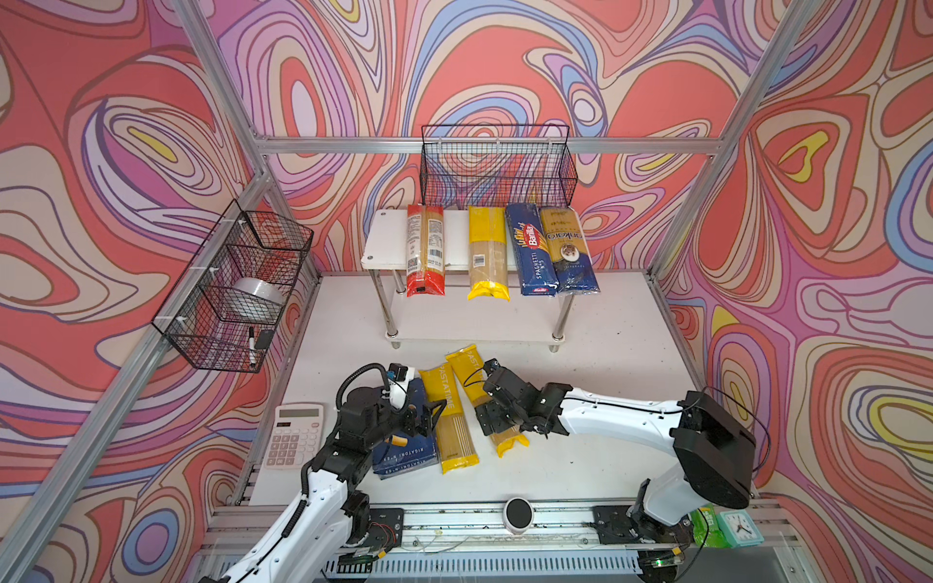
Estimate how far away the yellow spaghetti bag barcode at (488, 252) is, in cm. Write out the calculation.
True span ~ 8.2 cm
Edges: (469, 252), (507, 252)
Span in pixels = 507 - 469 = 38 px
Focal length ~ 360 px
Distance from the camera = focal length * true span / span in pixels = 360 * 8.2 / 38 = 77.7 cm
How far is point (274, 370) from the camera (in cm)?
102.5
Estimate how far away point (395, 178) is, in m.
1.016
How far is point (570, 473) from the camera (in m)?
0.830
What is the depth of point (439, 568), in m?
0.706
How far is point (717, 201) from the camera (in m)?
0.988
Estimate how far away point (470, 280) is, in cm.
72.1
